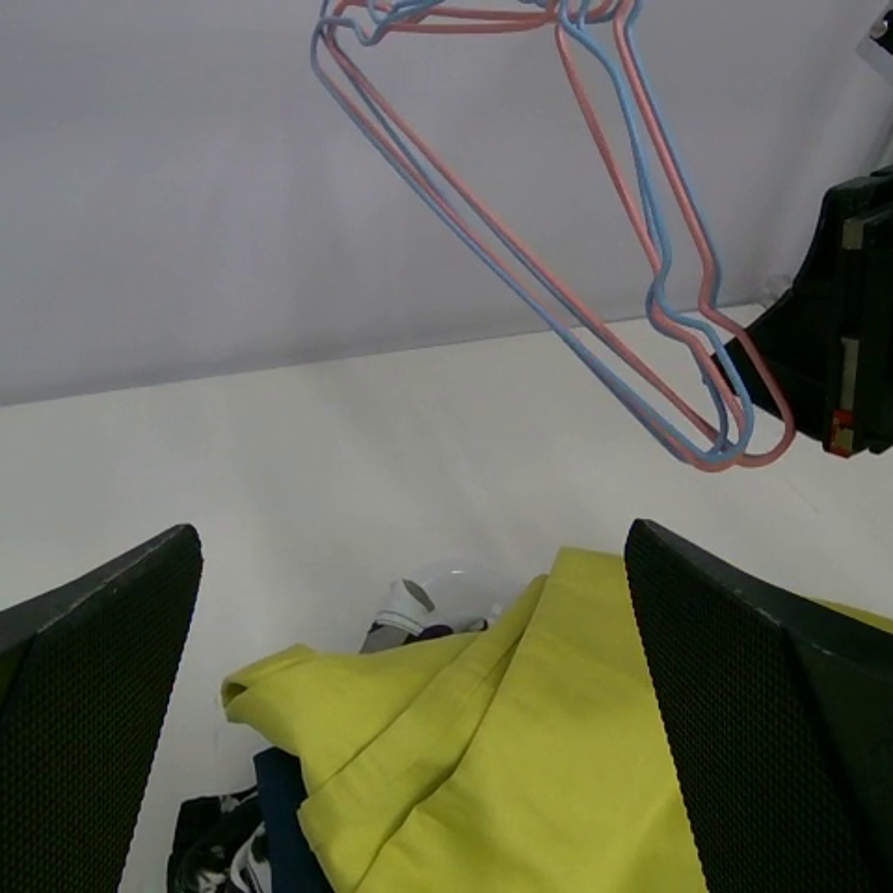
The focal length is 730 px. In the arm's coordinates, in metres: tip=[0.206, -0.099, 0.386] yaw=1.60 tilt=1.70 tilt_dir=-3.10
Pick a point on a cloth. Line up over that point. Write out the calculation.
Cloth: at (278, 771)
Where the gripper would land: (395, 840)
Gap right in the image ≈ -0.051 m
Gap up in the image ≈ 0.037 m
Image right, in the arm's axes = (cos(yaw), sin(yaw)) = (cos(1.60), sin(1.60)) = (-0.029, 1.000)
Image up, in the arm's axes = (-sin(yaw), cos(yaw)) = (-1.000, -0.029)
Move = gap right × image right + gap up × image up = -0.051 × (-0.029, 1.000) + 0.037 × (-1.000, -0.029) = (-0.036, -0.052) m
New position = tip + move = (0.206, -0.099) + (-0.036, -0.052) = (0.170, -0.151) m
Length of the move = √((-0.036)² + (-0.052)²) = 0.063 m
Lined up before the move (within 0.02 m)? 0.063 ≥ 0.02, so no
